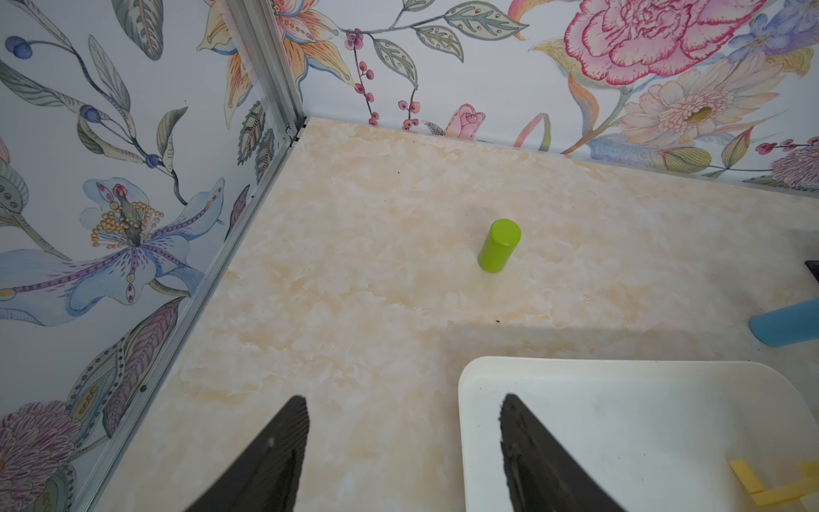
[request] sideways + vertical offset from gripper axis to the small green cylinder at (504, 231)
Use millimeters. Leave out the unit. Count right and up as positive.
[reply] [95, -22]
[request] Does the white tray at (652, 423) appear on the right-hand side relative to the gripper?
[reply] Yes
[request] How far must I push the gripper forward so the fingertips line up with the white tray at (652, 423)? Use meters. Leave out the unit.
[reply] 0.095
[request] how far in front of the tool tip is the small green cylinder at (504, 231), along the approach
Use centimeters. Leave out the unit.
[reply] 19.1
